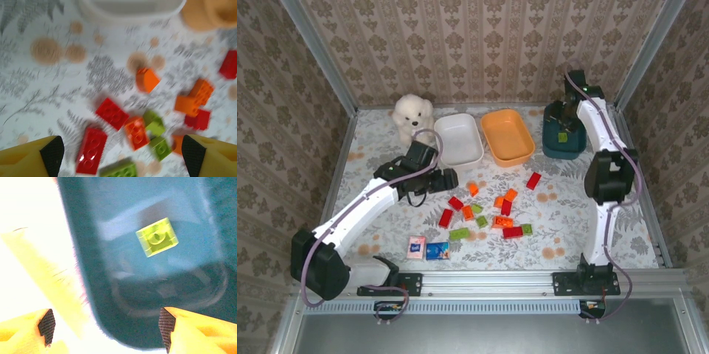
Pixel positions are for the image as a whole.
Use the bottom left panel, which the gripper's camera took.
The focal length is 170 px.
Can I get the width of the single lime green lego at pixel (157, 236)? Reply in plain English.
That'd be about 4.1cm.
